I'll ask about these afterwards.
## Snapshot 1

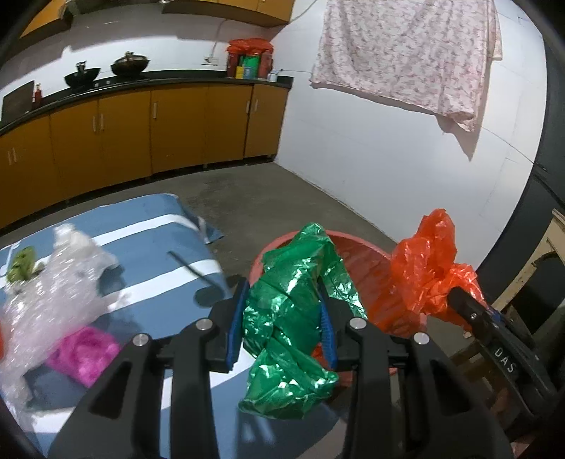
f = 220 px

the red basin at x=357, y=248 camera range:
0.40 metres
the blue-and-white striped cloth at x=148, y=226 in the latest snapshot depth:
0.31 metres
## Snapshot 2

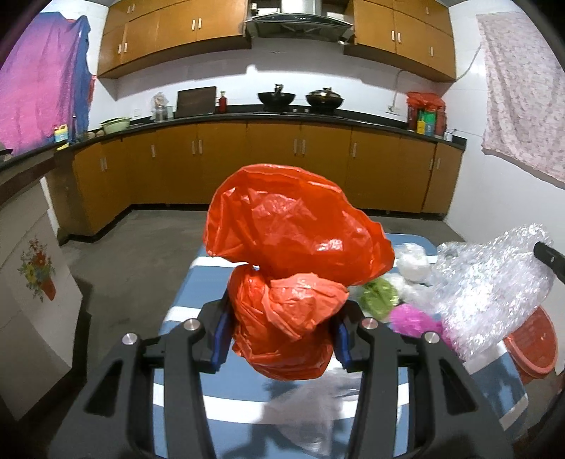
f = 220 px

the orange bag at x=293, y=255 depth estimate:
0.09 metres
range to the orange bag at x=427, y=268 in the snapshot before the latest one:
0.15 metres
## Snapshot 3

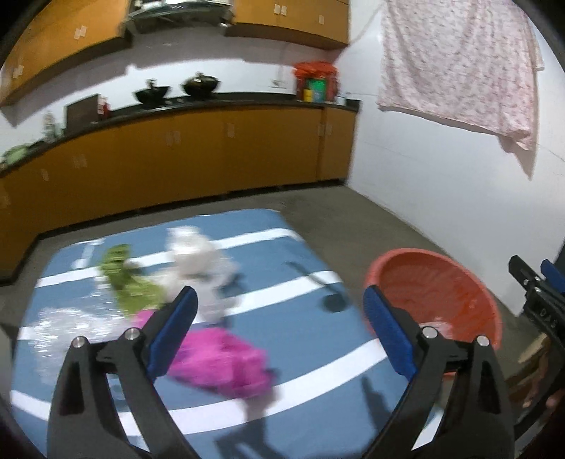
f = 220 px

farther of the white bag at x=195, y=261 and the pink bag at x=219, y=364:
the white bag
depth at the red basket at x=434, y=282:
0.37 metres
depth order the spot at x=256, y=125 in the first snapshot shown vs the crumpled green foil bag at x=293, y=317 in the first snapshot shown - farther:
the spot at x=256, y=125 in the first snapshot shown
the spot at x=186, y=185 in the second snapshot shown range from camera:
1.59 metres
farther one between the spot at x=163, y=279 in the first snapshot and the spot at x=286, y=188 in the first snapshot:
the spot at x=286, y=188 in the first snapshot
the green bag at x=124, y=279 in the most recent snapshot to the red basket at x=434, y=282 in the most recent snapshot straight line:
0.54 metres
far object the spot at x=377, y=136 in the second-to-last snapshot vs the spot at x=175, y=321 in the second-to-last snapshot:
the spot at x=377, y=136 in the second-to-last snapshot
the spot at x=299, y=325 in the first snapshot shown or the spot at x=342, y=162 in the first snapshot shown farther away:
the spot at x=342, y=162 in the first snapshot shown
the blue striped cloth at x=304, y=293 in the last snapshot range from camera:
0.28 metres
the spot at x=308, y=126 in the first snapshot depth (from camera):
1.60 metres
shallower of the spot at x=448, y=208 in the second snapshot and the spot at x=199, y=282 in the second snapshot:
the spot at x=199, y=282 in the second snapshot
